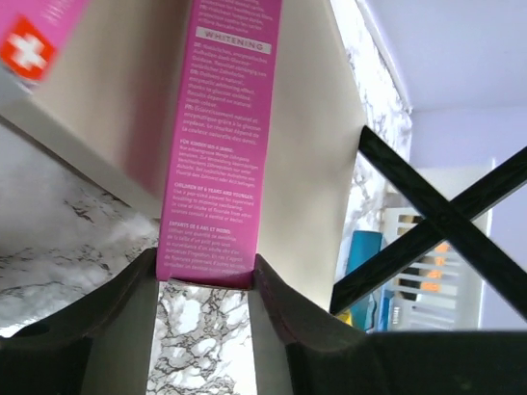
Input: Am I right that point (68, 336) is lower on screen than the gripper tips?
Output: Yes.
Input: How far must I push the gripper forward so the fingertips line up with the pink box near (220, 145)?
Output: Something like 0.020 m.
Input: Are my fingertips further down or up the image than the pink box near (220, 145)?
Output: The fingertips are further down in the image.
